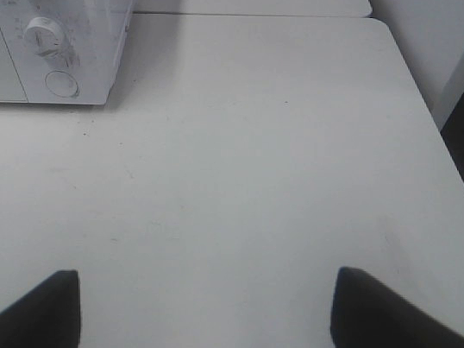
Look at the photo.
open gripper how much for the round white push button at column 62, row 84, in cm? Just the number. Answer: 3.6
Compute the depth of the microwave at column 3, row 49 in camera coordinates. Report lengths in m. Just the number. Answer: 0.466
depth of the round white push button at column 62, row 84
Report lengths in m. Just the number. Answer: 0.499
